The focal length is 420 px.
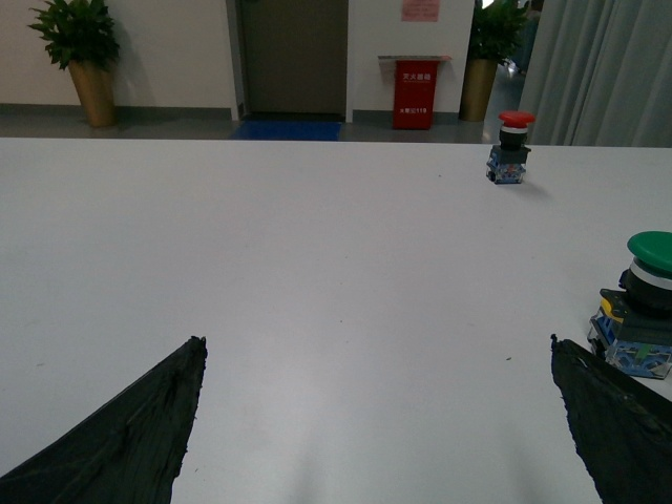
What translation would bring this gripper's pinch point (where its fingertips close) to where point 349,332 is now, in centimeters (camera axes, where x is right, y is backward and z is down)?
(0.0, -16.0, 2.4)

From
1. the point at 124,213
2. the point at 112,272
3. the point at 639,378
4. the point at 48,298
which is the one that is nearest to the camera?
the point at 639,378

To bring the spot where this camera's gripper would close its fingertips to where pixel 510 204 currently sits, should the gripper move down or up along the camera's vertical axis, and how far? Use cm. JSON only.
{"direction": "up", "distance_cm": 7.7}

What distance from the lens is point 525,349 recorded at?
24.9 centimetres

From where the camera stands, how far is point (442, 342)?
25.3 cm

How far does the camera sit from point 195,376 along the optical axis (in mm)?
93

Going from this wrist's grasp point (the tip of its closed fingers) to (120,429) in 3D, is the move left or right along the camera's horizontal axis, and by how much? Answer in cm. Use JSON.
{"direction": "left", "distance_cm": 4.3}

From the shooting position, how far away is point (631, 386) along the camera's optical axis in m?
0.080

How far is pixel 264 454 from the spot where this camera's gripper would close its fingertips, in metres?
0.120

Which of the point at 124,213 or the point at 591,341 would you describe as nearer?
the point at 591,341

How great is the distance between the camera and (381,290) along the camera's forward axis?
0.299 metres

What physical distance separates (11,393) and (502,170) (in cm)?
46.9

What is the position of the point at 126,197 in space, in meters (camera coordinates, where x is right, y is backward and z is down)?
(-0.224, -0.442, -0.063)

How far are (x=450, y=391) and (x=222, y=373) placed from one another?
12.5cm

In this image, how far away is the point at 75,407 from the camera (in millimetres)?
211

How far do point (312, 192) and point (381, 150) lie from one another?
172 millimetres

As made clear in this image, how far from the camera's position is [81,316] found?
273 millimetres

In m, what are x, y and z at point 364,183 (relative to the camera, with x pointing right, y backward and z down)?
(0.032, -0.476, -0.084)

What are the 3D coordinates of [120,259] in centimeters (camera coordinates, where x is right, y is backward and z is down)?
(-17.4, -33.3, 0.2)

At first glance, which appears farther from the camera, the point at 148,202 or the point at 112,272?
the point at 148,202

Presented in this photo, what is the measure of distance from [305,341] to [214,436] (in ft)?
0.249

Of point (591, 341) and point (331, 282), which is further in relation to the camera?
point (331, 282)

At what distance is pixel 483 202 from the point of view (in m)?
0.434

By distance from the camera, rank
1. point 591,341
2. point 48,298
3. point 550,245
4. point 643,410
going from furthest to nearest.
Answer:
point 550,245
point 48,298
point 591,341
point 643,410

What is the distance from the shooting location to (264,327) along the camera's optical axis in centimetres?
26.5

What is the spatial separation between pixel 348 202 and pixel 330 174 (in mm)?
81

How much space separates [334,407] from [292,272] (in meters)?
0.130
